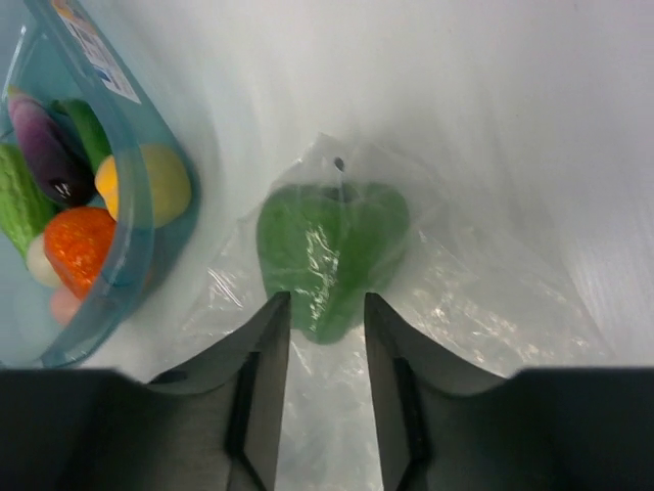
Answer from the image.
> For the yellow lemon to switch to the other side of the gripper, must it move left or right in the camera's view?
Right
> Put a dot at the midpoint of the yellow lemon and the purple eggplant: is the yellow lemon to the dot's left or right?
Right
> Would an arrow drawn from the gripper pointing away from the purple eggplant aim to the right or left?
Right
